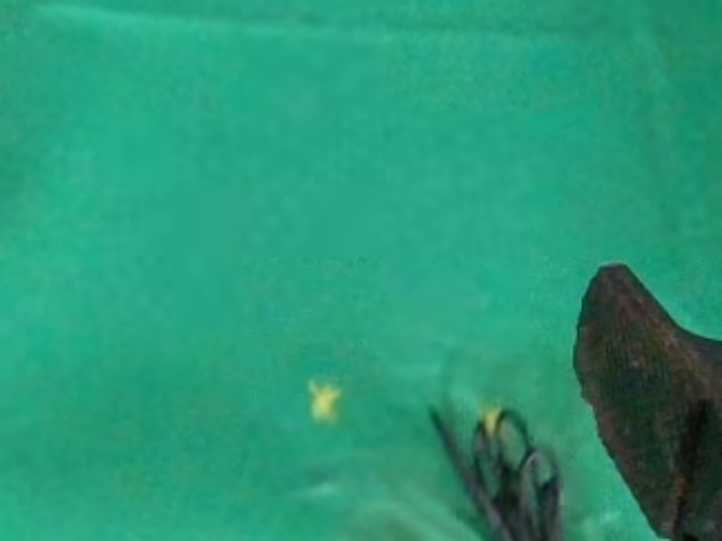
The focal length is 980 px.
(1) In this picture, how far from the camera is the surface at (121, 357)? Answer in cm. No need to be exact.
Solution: 37
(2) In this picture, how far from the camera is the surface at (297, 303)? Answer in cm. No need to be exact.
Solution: 40
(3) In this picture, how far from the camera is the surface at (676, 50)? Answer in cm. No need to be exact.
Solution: 49
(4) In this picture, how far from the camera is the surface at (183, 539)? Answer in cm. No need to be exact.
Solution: 36
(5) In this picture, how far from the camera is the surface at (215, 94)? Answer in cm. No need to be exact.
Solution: 42
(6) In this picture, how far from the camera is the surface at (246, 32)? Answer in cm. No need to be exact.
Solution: 44
